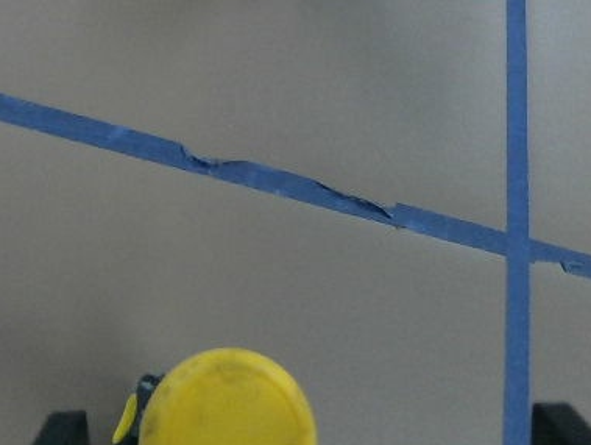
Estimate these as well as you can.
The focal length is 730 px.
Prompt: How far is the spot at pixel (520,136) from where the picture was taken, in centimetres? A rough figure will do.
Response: 30 cm

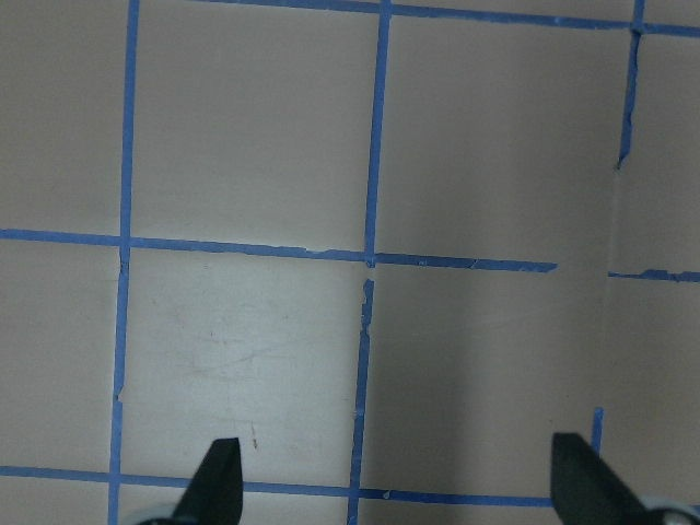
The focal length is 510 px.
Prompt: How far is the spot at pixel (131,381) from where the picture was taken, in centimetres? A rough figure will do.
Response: 51 cm

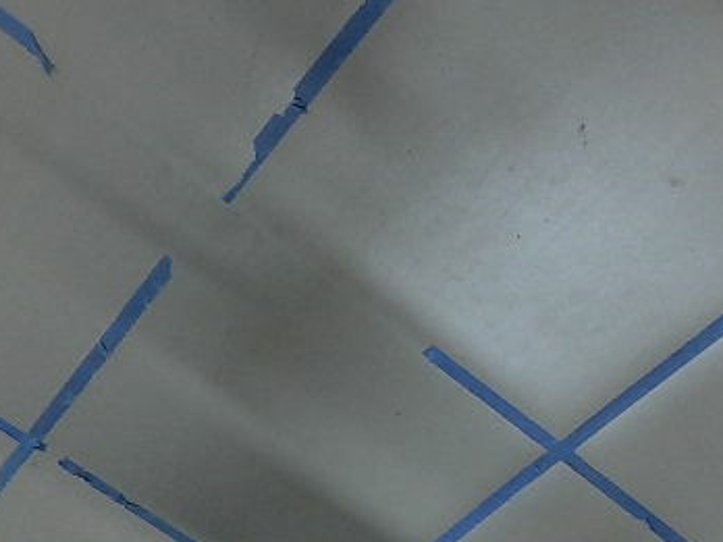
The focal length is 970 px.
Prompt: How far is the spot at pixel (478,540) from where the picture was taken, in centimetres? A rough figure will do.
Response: 61 cm

